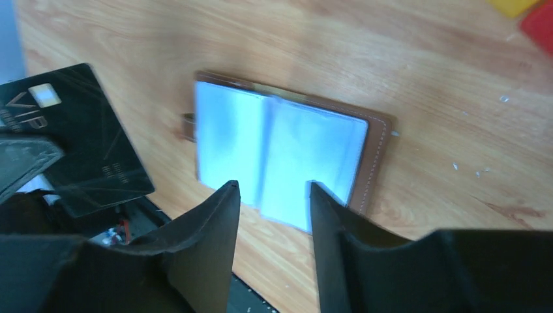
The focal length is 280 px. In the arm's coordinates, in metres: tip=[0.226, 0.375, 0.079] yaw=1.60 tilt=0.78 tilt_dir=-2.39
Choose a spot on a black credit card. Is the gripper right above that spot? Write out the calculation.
Black credit card: at (54, 104)
Where the gripper would land: (308, 160)
Offset right in the image ≈ -0.098 m
Offset up in the image ≈ 0.046 m
Image right, in the arm's axes = (cos(yaw), sin(yaw)) = (cos(1.60), sin(1.60)) = (-0.029, 1.000)
Image up, in the arm's axes = (-sin(yaw), cos(yaw)) = (-1.000, -0.029)
Move = offset right * image right + offset up * image up = -0.098 * (-0.029, 1.000) + 0.046 * (-1.000, -0.029) = (-0.043, -0.099) m
Goal = tip + move = (0.226, 0.375) + (-0.043, -0.099) = (0.183, 0.276) m
Distance to move = sqrt((-0.043)^2 + (-0.099)^2) = 0.108 m
Lined up (within 0.02 m)? 0.108 >= 0.02, so no
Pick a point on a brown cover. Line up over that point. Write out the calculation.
Brown cover: at (379, 134)
Where the gripper would land: (308, 160)
Offset right in the image ≈ 0.043 m
Offset up in the image ≈ 0.022 m
Image right, in the arm's axes = (cos(yaw), sin(yaw)) = (cos(1.60), sin(1.60)) = (-0.029, 1.000)
Image up, in the arm's axes = (-sin(yaw), cos(yaw)) = (-1.000, -0.029)
Move = offset right * image right + offset up * image up = 0.043 * (-0.029, 1.000) + 0.022 * (-1.000, -0.029) = (-0.023, 0.042) m
Goal = tip + move = (0.226, 0.375) + (-0.023, 0.042) = (0.203, 0.417) m
Distance to move = sqrt((-0.023)^2 + 0.042^2) = 0.048 m
Lined up before moving (within 0.02 m)? 0.048 >= 0.02, so no
